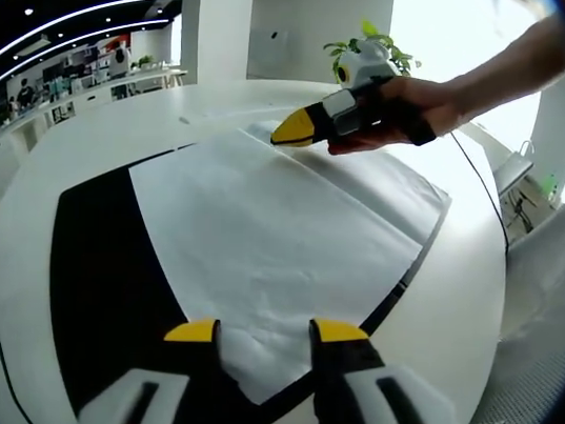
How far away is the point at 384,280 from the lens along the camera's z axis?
15.4cm

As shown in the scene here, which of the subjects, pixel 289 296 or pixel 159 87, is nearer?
pixel 289 296

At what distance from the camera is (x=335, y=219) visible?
19.7cm

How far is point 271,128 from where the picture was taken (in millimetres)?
340

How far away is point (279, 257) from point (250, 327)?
0.058 meters

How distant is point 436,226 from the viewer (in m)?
0.227

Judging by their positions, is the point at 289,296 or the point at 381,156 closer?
the point at 289,296

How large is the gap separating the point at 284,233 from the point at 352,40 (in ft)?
2.791

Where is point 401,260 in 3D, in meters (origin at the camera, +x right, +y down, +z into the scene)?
(0.103, 0.040, 0.169)

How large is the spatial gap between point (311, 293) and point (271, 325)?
1.41 inches

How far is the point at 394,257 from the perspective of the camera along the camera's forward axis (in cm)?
17.1

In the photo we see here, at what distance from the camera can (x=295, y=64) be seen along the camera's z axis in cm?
263.0

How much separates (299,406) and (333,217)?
6.14 inches

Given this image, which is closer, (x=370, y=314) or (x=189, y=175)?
(x=370, y=314)

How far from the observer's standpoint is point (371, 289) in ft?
0.483

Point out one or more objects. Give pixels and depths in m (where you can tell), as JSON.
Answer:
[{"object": "leafy green potted plant", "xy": [391, 49], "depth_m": 0.622}, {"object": "bright window", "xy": [457, 13]}, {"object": "white square pillar", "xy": [220, 20]}]

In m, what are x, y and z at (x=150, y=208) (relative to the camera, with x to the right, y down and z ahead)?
(-0.127, -0.004, 0.188)

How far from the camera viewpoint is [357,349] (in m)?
0.074
